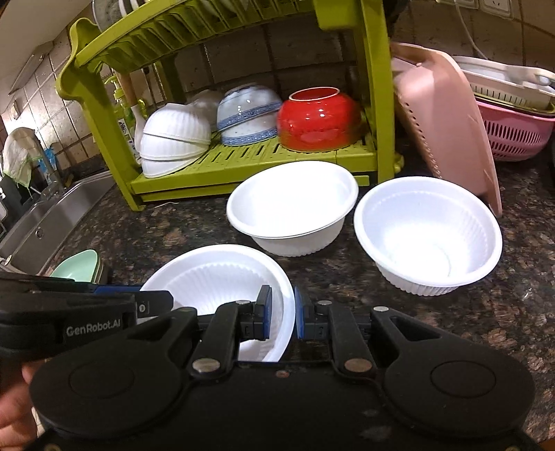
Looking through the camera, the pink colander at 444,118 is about 21 cm away.
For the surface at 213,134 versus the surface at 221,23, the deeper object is the surface at 213,134.
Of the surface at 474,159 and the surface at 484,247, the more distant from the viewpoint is the surface at 474,159.
